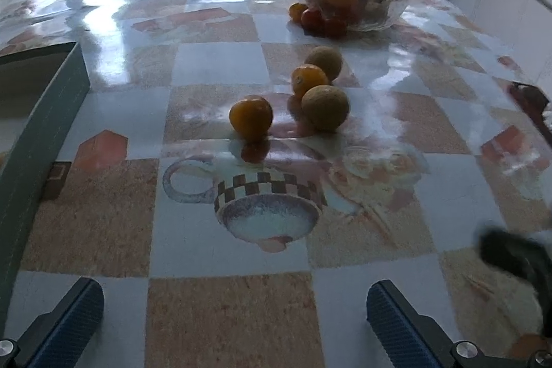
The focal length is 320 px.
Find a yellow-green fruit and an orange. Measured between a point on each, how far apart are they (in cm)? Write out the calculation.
Yellow-green fruit: pixel (325, 107), depth ≈ 16.4 cm
Orange: pixel (252, 116), depth ≈ 16.1 cm
Offset in the image plane ≈ 4.1 cm
Depth offset = 16.4 − 16.1 = 0.3 cm
Straight-line distance = √(offset in the image plane² + depth offset²) = √(4.1² + 0.3²) = 4.1 cm
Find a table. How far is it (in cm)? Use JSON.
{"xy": [230, 332], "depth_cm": 11.1}
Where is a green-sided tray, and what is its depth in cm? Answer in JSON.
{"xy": [45, 157], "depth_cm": 14.5}
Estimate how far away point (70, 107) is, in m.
0.172
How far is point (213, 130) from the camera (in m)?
0.176
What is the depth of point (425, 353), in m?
0.063
